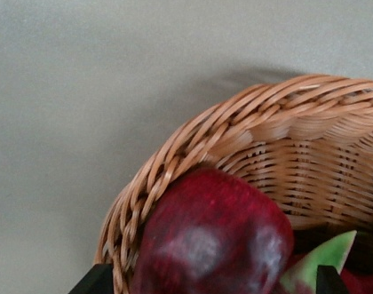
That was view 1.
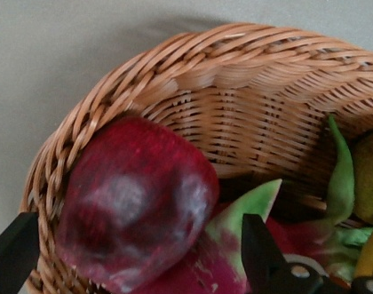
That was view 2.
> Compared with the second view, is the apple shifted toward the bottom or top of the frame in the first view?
bottom
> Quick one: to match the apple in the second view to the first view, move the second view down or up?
down
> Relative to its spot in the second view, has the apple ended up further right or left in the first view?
right
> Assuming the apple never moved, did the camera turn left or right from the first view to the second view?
right
